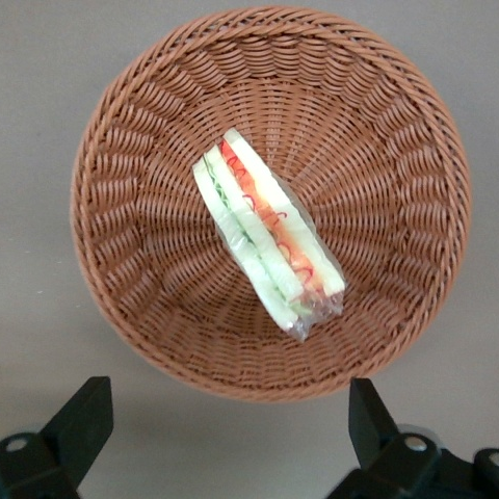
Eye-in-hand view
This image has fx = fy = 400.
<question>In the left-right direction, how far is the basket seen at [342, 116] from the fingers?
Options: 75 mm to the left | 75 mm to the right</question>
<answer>75 mm to the right</answer>
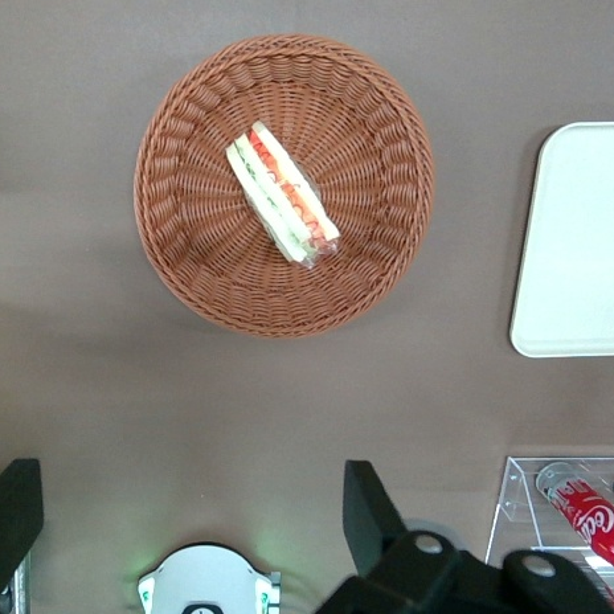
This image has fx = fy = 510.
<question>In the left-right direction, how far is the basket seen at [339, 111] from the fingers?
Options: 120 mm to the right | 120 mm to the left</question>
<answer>120 mm to the right</answer>
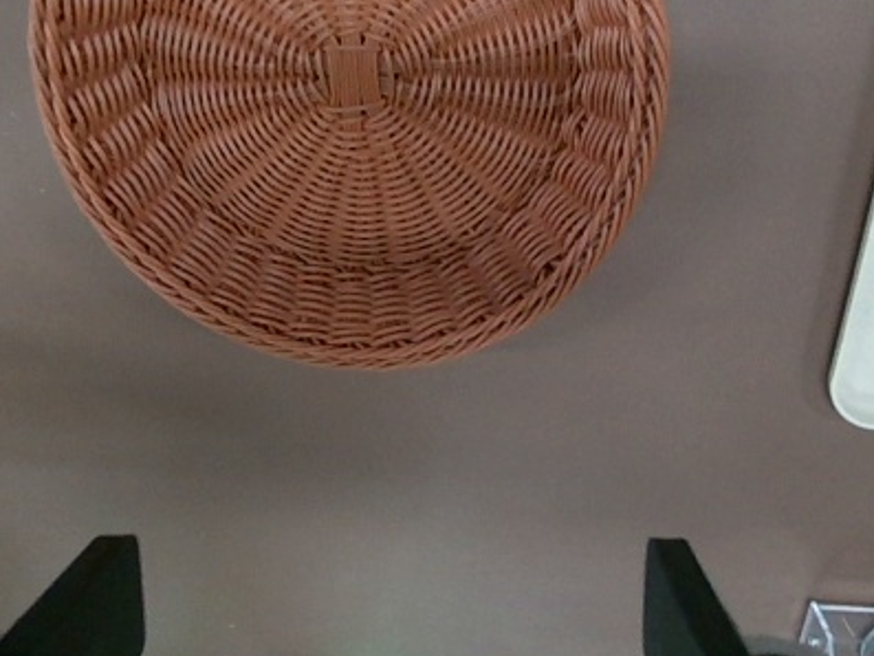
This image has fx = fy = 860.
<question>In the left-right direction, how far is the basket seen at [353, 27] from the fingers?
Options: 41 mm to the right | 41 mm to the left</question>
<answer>41 mm to the left</answer>
